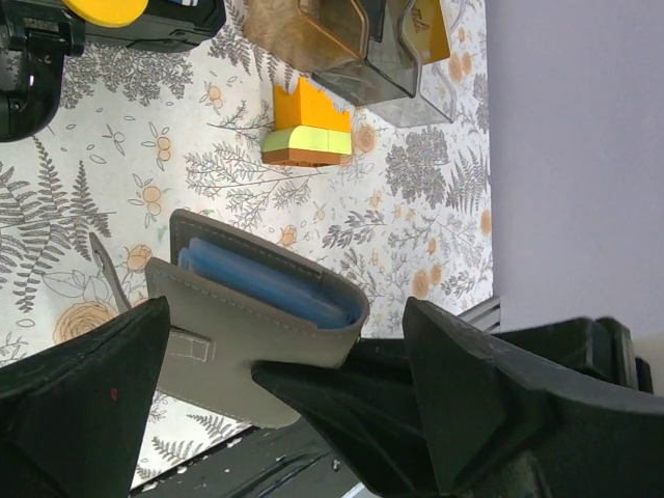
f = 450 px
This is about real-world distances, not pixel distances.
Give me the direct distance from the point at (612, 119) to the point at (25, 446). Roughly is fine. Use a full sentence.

As the crow flies, the point at (612, 119) to the point at (25, 446) is 75cm.

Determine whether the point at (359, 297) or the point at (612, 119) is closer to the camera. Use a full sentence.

Of the point at (359, 297) and the point at (612, 119), nearest the camera position is the point at (359, 297).

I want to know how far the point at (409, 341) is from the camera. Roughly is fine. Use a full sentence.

The depth at the point at (409, 341) is 15cm.

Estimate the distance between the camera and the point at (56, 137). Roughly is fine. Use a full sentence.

The camera is separated from the point at (56, 137) by 25cm.

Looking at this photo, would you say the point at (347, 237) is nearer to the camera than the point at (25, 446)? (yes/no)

No.

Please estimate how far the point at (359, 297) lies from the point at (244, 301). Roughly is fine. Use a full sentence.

Between the point at (359, 297) and the point at (244, 301), the distance is 4cm.

